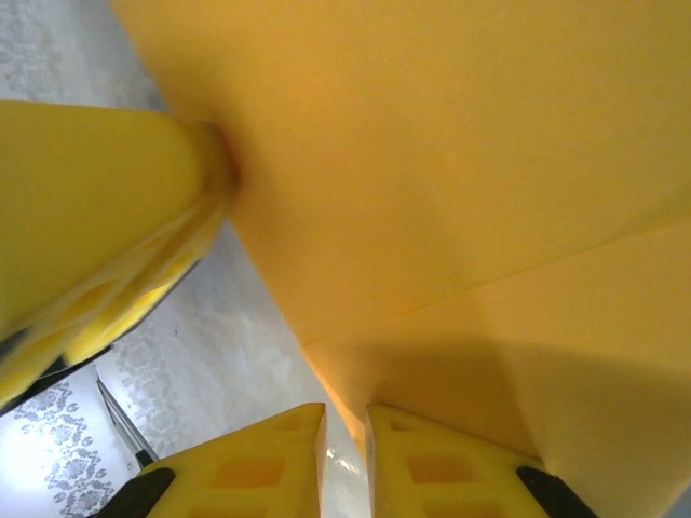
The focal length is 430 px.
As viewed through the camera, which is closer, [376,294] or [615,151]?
[615,151]

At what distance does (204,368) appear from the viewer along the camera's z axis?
184 mm

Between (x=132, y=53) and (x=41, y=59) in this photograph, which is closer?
(x=132, y=53)

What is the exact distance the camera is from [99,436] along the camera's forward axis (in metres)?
0.639

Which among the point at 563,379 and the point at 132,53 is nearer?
the point at 563,379

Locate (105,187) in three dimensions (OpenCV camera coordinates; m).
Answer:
(-0.035, -0.011, 0.061)

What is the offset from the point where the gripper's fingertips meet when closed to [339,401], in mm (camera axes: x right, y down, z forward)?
(-2, -4, 4)

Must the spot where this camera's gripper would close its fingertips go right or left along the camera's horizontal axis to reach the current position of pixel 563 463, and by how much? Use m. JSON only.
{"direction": "right", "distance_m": 0.031}

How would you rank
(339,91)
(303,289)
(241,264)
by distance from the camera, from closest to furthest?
(339,91), (303,289), (241,264)

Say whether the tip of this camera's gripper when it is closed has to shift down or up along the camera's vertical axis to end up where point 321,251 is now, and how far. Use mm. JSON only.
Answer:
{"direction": "up", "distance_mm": 38}

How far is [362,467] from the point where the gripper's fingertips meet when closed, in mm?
24

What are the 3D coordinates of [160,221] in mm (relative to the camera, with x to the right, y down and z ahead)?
(-28, -6, 65)

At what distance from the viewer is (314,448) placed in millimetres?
71

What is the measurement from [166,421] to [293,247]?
0.890ft

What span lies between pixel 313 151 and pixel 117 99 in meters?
0.121

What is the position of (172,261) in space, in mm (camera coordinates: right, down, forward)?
(-34, 0, 83)

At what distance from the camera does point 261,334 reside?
12.7 centimetres

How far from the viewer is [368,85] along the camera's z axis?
0.061 m

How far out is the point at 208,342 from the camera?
0.167 m

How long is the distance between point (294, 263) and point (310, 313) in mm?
11

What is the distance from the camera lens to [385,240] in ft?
0.229

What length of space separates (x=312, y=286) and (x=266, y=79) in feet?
0.132

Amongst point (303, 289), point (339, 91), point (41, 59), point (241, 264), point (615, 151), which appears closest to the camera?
point (615, 151)

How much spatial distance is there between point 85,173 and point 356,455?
3.54 inches

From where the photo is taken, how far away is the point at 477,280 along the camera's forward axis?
2.40 inches

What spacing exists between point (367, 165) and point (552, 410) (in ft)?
0.148

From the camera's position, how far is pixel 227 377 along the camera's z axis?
0.165m
